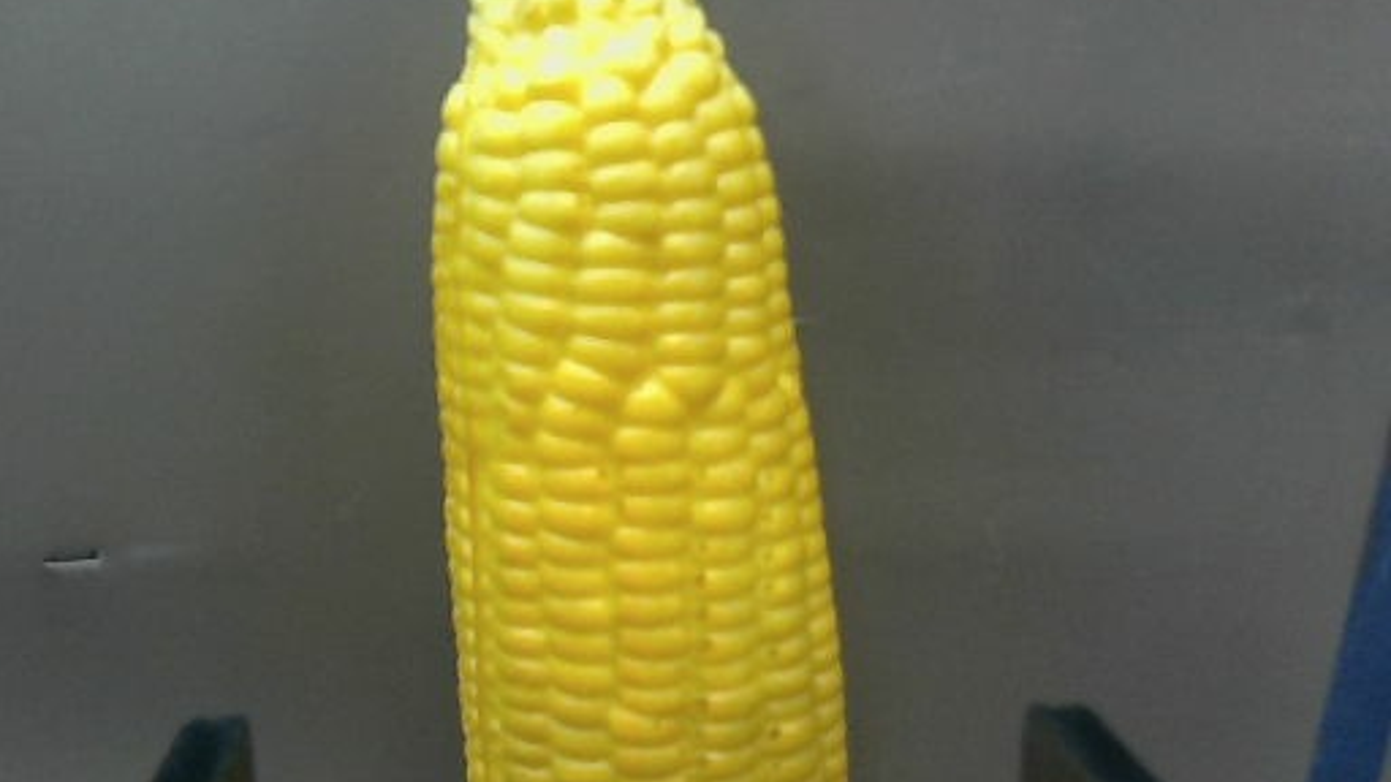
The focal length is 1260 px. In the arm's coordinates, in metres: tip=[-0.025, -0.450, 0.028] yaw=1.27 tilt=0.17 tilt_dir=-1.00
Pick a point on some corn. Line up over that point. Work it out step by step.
Corn: pixel (639, 568)
Spot straight below the gripper: (626, 740)
Error right in the image ≈ 0.002 m
Error up in the image ≈ 0.030 m
Image right, in the arm's axes = (cos(yaw), sin(yaw)) = (cos(1.27), sin(1.27)) = (0.296, 0.955)
Image up, in the arm's axes = (-sin(yaw), cos(yaw)) = (-0.955, 0.296)
Move = error right × image right + error up × image up = 0.002 × (0.296, 0.955) + 0.030 × (-0.955, 0.296) = (-0.028, 0.011) m
Target = tip + move = (-0.025, -0.450) + (-0.028, 0.011) = (-0.053, -0.439) m
Length of the move = √((-0.028)² + 0.011²) = 0.030 m
Lined up before moving (within 0.02 m)? 0.030 ≥ 0.02, so no
